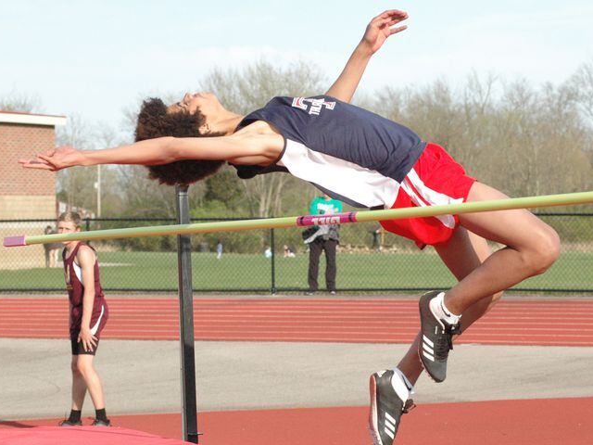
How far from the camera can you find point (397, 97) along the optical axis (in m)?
54.6

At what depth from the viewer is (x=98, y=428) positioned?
16.8ft

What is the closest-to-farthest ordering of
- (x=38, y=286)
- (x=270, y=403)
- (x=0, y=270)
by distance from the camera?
(x=270, y=403)
(x=38, y=286)
(x=0, y=270)

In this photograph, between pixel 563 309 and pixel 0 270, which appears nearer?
pixel 563 309

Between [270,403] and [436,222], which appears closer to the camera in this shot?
[436,222]

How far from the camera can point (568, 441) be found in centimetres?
634

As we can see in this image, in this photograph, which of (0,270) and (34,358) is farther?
(0,270)

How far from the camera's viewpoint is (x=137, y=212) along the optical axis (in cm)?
5247

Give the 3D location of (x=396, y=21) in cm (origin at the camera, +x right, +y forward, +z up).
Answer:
(53, 531, 106)

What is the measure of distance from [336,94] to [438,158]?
919mm

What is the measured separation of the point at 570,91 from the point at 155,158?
5158 cm

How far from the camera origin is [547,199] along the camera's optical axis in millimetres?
3725

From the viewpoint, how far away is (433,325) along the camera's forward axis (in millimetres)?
4538

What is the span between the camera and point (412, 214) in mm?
3999

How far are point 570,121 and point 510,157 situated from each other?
3.85m

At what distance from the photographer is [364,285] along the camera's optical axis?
70.2 ft

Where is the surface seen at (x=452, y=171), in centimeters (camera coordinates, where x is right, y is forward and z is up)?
(69, 442, 22)

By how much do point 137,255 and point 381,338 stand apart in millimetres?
25137

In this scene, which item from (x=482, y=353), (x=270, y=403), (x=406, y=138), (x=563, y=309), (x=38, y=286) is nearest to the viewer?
(x=406, y=138)

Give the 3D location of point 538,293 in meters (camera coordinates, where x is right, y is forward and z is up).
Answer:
(4.32, 17.85, -1.26)

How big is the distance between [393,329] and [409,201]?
29.3ft

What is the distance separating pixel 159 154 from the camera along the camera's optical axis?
411 centimetres

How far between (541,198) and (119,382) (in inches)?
263
